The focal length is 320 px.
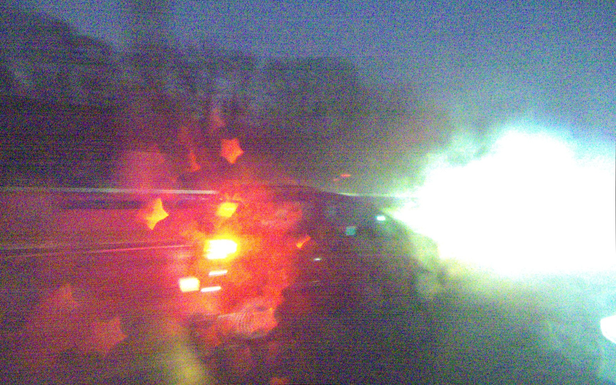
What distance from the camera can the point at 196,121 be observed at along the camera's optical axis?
5083 cm

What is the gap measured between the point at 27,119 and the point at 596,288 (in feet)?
155

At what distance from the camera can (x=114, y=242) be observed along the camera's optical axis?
2.57 meters

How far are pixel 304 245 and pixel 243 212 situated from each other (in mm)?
760

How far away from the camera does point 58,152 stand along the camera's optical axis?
32.6 meters

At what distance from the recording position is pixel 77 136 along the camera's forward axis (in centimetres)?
3425

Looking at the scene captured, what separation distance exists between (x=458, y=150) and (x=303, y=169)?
4195cm

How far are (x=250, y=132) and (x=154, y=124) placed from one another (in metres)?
46.4

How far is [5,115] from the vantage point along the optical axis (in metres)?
39.7

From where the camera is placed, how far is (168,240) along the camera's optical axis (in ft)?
8.81

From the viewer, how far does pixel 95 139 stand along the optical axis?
1361 inches

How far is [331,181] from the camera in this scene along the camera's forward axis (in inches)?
1820

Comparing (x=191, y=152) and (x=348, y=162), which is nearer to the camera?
(x=191, y=152)

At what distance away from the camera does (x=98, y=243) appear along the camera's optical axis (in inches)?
102

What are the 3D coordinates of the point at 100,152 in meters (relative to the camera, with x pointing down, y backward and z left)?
(-4.51, -34.88, 23.17)

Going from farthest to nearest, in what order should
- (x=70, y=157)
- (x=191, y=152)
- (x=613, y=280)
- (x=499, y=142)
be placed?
(x=499, y=142)
(x=191, y=152)
(x=70, y=157)
(x=613, y=280)

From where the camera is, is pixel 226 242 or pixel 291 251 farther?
pixel 291 251

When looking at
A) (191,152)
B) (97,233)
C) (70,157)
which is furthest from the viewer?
(191,152)

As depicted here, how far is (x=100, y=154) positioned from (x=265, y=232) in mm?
38360

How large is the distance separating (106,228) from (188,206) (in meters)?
0.77

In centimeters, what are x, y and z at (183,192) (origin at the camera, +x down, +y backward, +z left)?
(-2, -293, 118)

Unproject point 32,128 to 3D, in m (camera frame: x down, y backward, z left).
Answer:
(-6.19, -30.86, 27.15)

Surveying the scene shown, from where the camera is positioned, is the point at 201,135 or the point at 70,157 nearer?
the point at 70,157
